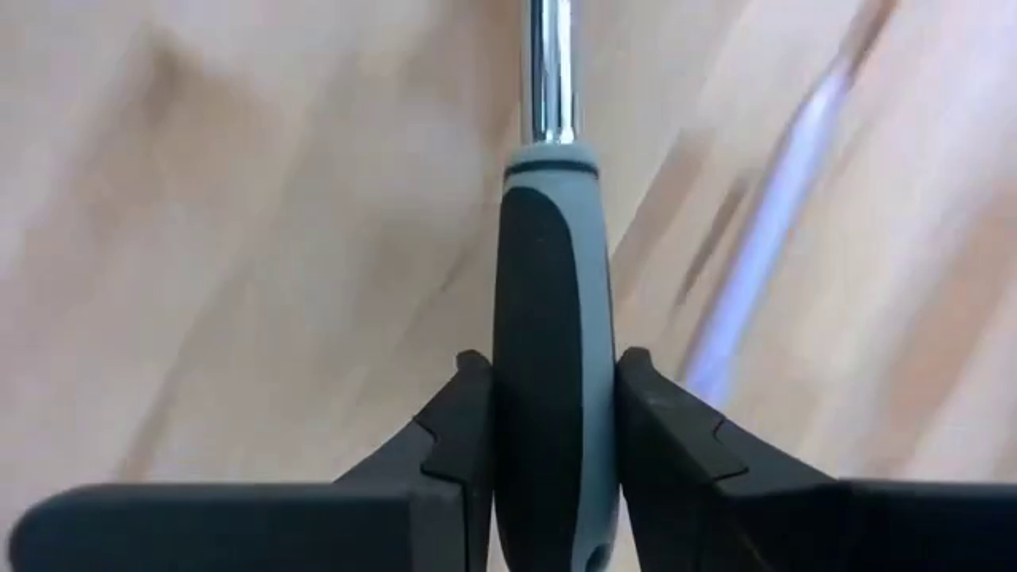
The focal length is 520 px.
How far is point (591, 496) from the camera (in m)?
0.085
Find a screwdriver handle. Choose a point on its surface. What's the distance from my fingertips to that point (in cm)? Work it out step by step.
Where the fingertips would meet: at (559, 380), depth ≈ 11.0 cm
Screwdriver handle: at (556, 482), depth ≈ 8.5 cm
Ahead = object depth - fingertip depth = 8.5 - 11.0 = -2.5 cm
Right of the fingertips ≈ -0.3 cm
Down from the fingertips ≈ 1.3 cm
Straight-line distance = sqrt(ahead^2 + right^2 + down^2) = sqrt((-2.5)^2 + (-0.3)^2 + 1.3^2) = 2.8 cm
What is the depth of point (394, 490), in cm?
3.6
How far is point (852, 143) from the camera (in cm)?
16.2
